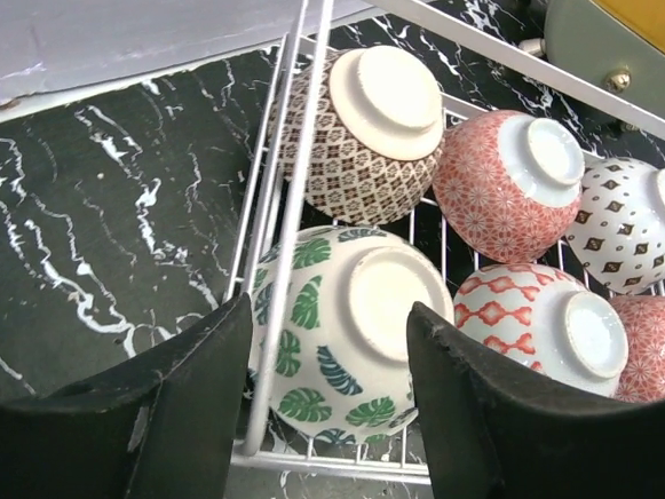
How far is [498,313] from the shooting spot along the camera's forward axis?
252mm

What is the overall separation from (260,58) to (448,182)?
0.583 ft

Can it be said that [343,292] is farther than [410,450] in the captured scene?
No

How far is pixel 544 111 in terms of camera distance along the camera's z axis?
47.7 cm

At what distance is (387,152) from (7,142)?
8.59 inches

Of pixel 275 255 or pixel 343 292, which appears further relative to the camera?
pixel 275 255

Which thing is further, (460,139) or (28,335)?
(460,139)

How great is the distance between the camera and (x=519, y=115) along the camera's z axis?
0.302 metres

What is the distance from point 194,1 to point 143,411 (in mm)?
308

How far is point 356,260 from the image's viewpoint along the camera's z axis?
0.680 ft

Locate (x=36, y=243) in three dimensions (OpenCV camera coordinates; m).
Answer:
(-0.163, -0.003, 0.245)

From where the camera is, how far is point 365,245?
214mm

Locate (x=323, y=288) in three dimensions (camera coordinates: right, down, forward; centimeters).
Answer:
(-0.4, 1.7, 19.9)

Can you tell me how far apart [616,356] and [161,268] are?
26.3cm

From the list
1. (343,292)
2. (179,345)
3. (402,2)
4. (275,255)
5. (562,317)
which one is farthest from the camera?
(402,2)

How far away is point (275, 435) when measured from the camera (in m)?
0.258

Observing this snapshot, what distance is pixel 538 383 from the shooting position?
0.081m

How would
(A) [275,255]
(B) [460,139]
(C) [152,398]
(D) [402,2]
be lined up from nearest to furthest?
(C) [152,398]
(A) [275,255]
(D) [402,2]
(B) [460,139]

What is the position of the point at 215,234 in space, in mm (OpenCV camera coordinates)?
(-75, -10, 287)

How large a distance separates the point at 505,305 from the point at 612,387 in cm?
7.6

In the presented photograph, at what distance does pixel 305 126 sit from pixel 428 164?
0.382 feet

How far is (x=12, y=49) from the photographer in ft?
0.833

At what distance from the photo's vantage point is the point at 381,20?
42.6cm
